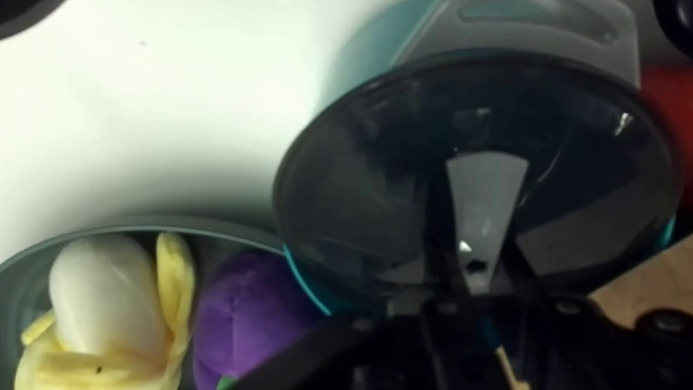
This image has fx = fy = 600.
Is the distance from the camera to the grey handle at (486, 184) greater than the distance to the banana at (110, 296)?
Nope
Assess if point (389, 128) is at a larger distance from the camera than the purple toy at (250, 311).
Nope
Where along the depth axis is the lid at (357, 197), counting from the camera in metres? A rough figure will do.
0.15 meters
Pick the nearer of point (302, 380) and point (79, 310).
Point (302, 380)
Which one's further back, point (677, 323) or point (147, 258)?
Point (147, 258)
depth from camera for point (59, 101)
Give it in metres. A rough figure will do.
0.26 meters
